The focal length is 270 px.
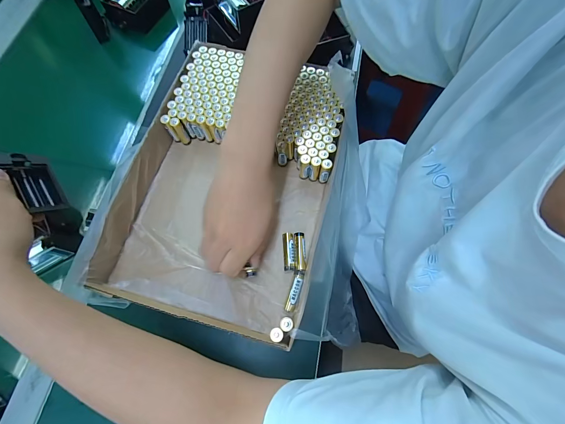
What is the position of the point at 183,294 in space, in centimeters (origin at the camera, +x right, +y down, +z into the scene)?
(-12.6, 10.4, 34.3)

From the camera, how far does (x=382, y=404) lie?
0.19 meters

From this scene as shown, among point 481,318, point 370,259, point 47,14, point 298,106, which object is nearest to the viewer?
point 481,318

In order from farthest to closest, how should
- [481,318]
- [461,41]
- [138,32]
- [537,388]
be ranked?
1. [138,32]
2. [461,41]
3. [481,318]
4. [537,388]

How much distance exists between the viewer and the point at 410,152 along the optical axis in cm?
36.1

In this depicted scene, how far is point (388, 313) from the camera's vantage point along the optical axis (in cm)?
41.9

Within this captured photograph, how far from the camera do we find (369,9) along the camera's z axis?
0.28 meters

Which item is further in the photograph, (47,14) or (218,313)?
(47,14)

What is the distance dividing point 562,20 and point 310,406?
309mm

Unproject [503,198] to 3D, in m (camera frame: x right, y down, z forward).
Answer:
(0.171, -0.010, 0.210)

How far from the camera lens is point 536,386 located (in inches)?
5.96

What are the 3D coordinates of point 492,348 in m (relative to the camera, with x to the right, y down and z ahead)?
(0.143, 0.093, 0.184)

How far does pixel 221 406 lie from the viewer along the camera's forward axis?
0.768 feet

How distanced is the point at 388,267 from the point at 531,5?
1.013 feet

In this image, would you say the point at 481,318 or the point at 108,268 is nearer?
the point at 481,318

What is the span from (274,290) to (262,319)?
0.121 feet

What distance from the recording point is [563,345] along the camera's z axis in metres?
0.15

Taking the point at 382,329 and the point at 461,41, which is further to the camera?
the point at 382,329

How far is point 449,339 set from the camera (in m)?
0.21

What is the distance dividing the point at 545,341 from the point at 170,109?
444 mm

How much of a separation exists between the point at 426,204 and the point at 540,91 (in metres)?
0.15

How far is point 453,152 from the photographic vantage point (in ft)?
0.84

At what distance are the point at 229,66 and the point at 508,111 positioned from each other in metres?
0.35
